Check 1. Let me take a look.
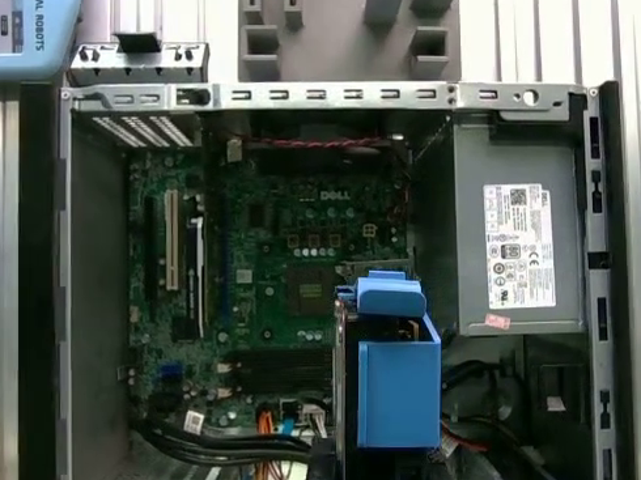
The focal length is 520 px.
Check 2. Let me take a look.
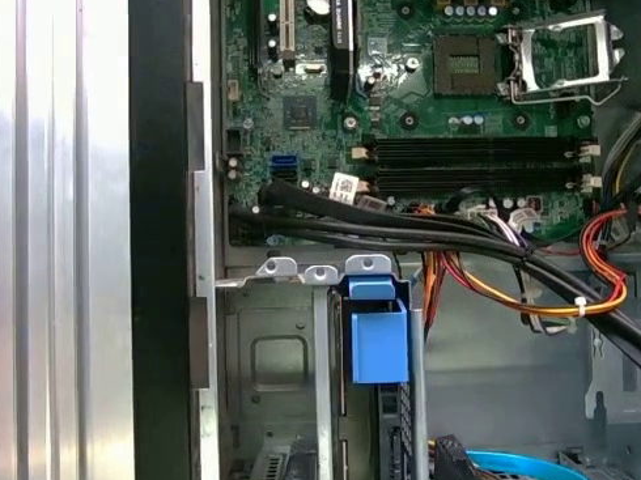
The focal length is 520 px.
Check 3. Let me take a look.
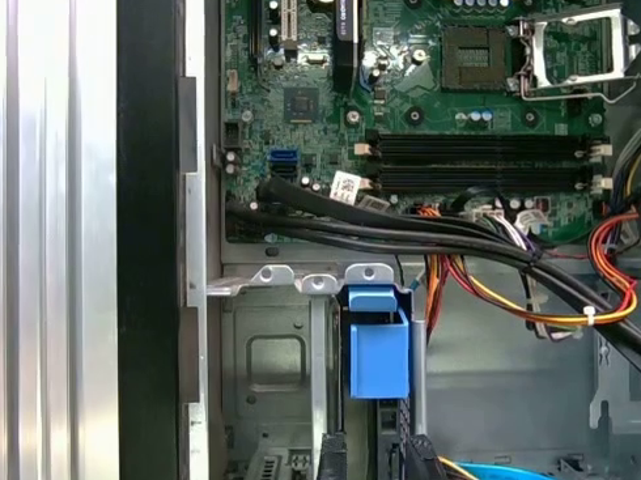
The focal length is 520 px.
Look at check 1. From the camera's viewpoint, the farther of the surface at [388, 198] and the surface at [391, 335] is the surface at [388, 198].
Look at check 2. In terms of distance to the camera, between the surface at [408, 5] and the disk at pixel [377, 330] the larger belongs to the surface at [408, 5].
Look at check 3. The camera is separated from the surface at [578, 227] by 13 inches.
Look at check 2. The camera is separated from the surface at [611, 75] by 13 inches.
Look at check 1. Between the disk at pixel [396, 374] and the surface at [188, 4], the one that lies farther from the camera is the surface at [188, 4].
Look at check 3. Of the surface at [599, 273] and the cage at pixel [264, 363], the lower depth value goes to the surface at [599, 273].
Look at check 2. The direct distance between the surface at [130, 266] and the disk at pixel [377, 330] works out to 4 inches.
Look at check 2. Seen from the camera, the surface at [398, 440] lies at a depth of 8 inches.
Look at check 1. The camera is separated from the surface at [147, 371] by 18 inches.
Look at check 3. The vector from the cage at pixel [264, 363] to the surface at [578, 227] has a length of 9 inches.
